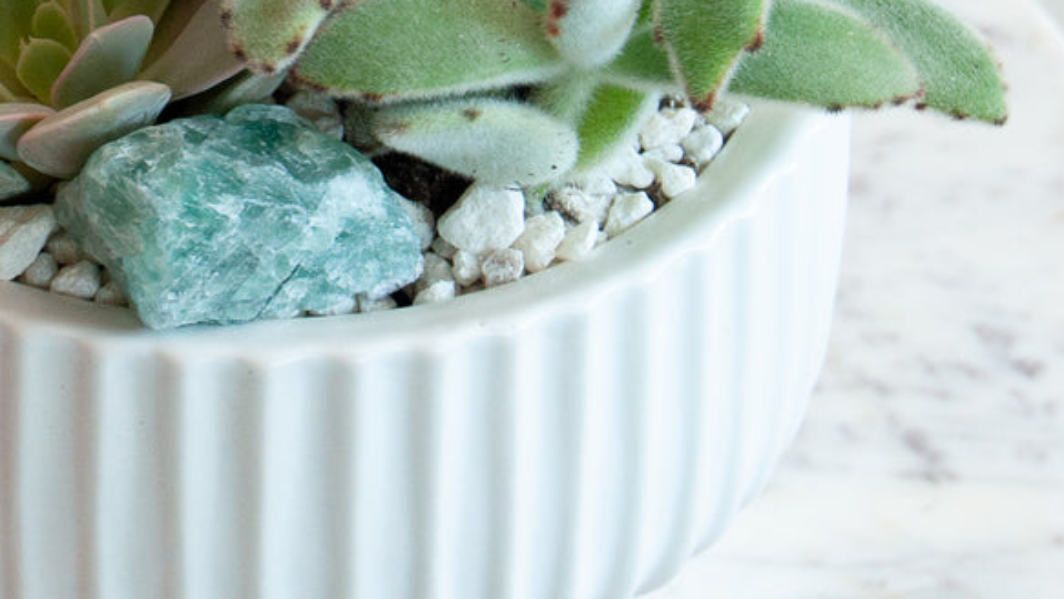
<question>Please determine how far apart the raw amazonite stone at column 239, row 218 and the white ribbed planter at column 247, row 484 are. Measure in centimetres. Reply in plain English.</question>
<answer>Between the raw amazonite stone at column 239, row 218 and the white ribbed planter at column 247, row 484, the distance is 4.8 centimetres.</answer>
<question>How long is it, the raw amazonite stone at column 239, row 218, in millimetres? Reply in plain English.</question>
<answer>Measured end to end, the raw amazonite stone at column 239, row 218 is approximately 61 millimetres.</answer>
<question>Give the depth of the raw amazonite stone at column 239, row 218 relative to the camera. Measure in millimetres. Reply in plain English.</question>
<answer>The raw amazonite stone at column 239, row 218 is at a depth of 699 millimetres.</answer>
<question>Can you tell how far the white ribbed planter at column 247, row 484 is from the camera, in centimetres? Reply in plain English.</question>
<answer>Relative to the camera, the white ribbed planter at column 247, row 484 sits at a depth of 71.0 centimetres.</answer>
